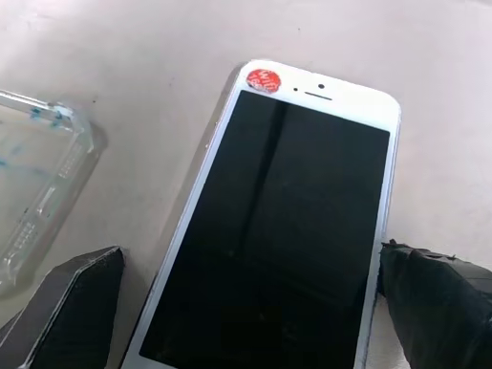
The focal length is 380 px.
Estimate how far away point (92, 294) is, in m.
0.077
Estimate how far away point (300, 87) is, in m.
0.125
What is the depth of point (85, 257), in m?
0.085
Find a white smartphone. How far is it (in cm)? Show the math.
Position in the image: (274, 258)
Opposite edges: (170, 242), (375, 297)
Span in pixels = √((375 − 170)² + (297 − 242)²) = 212 px
Actual span ≈ 5.5 cm
Distance from the camera = focal length × actual span ÷ span in pixels = 380 × 5.5 ÷ 212 = 9.9 cm
